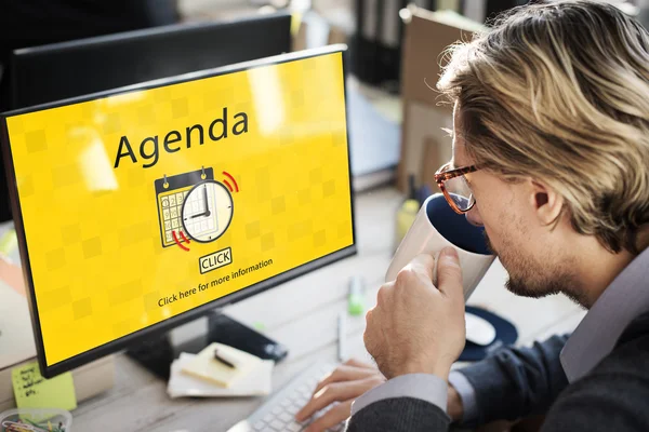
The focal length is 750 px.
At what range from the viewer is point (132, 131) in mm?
1048

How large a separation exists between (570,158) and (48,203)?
2.17 feet

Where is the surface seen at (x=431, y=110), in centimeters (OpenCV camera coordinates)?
(26, -25, 182)

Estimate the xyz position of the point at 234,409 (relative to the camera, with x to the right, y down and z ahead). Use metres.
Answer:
(-0.14, 0.31, 1.19)

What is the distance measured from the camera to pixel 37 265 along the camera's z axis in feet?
3.25

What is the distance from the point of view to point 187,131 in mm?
1101

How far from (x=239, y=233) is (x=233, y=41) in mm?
435

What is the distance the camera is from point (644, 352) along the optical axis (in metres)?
0.82

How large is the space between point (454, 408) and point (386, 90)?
2.14 metres

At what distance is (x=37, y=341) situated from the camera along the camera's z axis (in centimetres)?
101

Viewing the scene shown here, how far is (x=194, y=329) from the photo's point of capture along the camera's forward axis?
1.36 m

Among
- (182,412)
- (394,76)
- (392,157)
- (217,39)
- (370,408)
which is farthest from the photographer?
(394,76)

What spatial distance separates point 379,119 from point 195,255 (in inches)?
48.6

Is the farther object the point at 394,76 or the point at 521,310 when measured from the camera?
the point at 394,76

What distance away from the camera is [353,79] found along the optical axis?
9.38ft

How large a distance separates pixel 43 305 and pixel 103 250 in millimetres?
108

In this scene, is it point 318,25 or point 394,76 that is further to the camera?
point 394,76

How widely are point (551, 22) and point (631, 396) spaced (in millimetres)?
448

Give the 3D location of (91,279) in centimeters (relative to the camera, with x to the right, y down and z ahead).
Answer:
(-32, 9, 105)

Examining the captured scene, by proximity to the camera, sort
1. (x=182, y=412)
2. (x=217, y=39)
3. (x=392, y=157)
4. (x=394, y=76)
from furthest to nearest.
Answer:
(x=394, y=76), (x=392, y=157), (x=217, y=39), (x=182, y=412)

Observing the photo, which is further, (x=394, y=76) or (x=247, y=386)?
(x=394, y=76)

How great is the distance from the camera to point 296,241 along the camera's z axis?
1278 millimetres

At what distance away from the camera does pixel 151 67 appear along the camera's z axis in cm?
135
